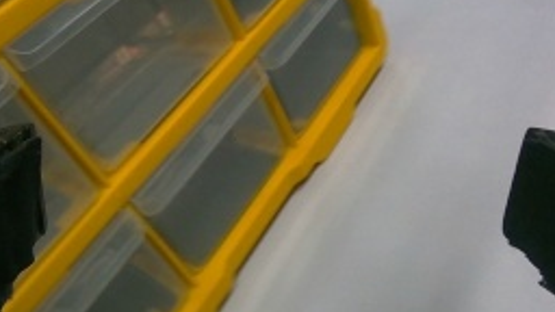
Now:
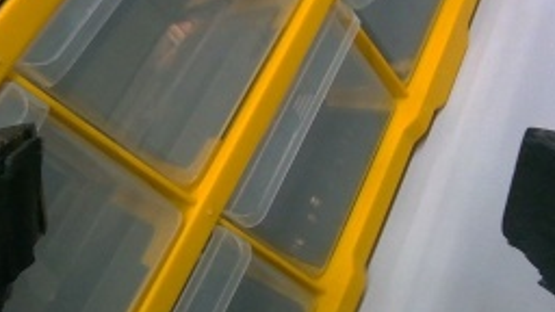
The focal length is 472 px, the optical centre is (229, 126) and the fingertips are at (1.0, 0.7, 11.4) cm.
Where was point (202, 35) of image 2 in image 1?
[146, 61]
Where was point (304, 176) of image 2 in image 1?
[200, 189]
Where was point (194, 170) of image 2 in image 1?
[114, 162]
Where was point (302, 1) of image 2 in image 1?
[227, 53]
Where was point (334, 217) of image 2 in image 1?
[218, 229]
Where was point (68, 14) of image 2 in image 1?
[49, 22]
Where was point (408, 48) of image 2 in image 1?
[305, 110]
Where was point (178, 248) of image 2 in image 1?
[87, 218]
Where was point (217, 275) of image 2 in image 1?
[113, 247]
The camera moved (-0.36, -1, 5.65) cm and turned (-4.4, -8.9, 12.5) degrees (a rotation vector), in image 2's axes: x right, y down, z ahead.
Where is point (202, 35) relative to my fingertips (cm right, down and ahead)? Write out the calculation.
Same point in image 1: (146, 61)
Lens distortion: small
With the camera's turn undone = (146, 61) rotated by (4.4, 8.9, -12.5) degrees = (203, 37)
Disparity in y = 37 - 35 = 2 px, too small to triangulate
Depth ≈ 18.7 cm
Right of the camera = (x - centre x) · depth / focal length = (202 - 229) · 18.7 / 472 = -1.1 cm
Down from the camera = (y - centre y) · depth / focal length = (35 - 126) · 18.7 / 472 = -3.6 cm
From the fingertips = (right, down, depth) - fingertips = (-1.1, -3.6, 18.7) - (1.0, 0.7, 11.4) = (-2.1, -4.3, 7.3) cm
Between the fingers? no
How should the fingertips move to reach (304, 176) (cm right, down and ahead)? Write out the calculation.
Same point in image 1: (200, 189)
Lens distortion: small
With the camera's turn undone = (200, 189) rotated by (4.4, 8.9, -12.5) degrees = (283, 150)
Disparity in y = 150 - 176 = -26 px
Pixels from centre = 150 - 126 = 24 px
Depth = (focal length · move down - pixels from centre · move ahead) / disparity = (472 · (-1) - 24 · 5.65) / (-26) = (-472 - 135.6) / (-26) = -607.6 / (-26) = 23.4 cm
Right of the camera = (x - centre x) · depth / focal length = (304 - 229) · 23.4 / 472 = 3.7 cm
Down from the camera = (y - centre y) · depth / focal length = (176 - 126) · 23.4 / 472 = 2.5 cm
From the fingertips = (right, down, depth) - fingertips = (3.7, 2.5, 23.4) - (1.0, 0.7, 11.4) = (2.7, 1.8, 12.0) cm
Between the fingers? no
